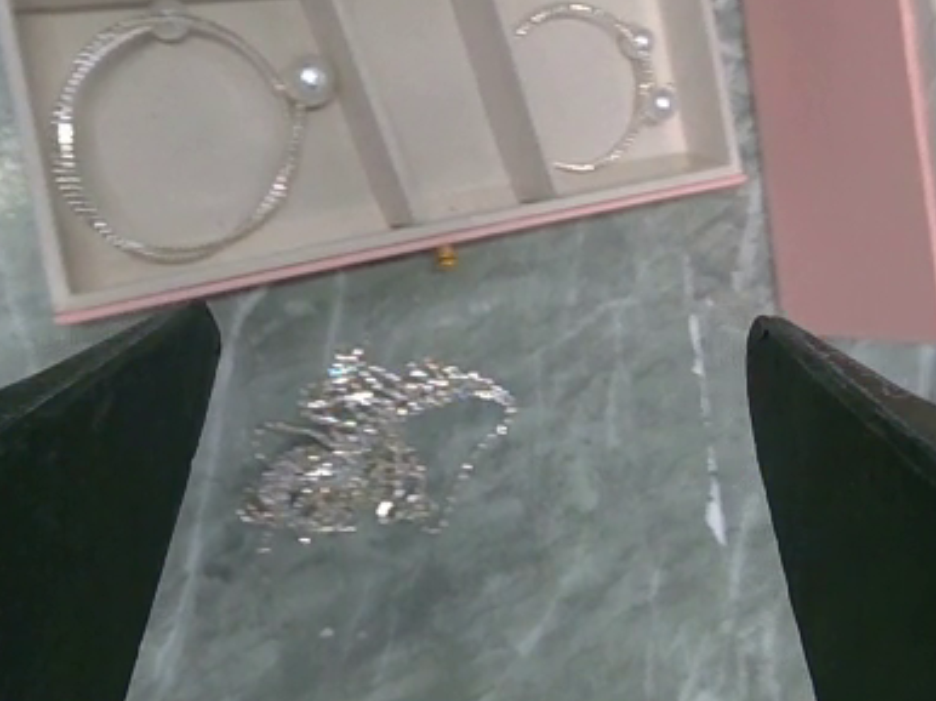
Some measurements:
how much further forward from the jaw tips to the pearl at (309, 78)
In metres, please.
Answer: 0.127 m.
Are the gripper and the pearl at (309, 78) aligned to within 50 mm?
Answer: nope
